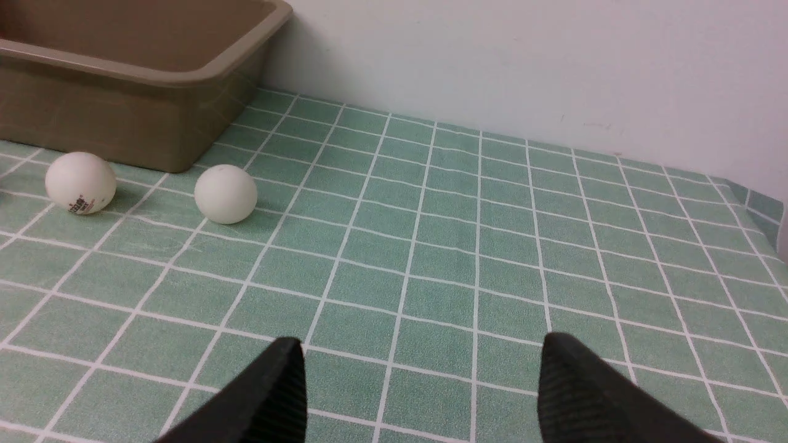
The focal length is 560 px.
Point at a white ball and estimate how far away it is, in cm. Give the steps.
Position in the image: (80, 183)
Edges: (66, 208), (96, 156)
Apparent size = √((96 − 66)² + (208 − 156)²) = 60 px
True size ≈ 3.8 cm
Depth = focal length × true size ÷ apparent size = 560 × 3.8 ÷ 60 = 35.5 cm
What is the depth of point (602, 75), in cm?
53.9
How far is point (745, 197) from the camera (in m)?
0.580
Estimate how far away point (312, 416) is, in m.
0.277
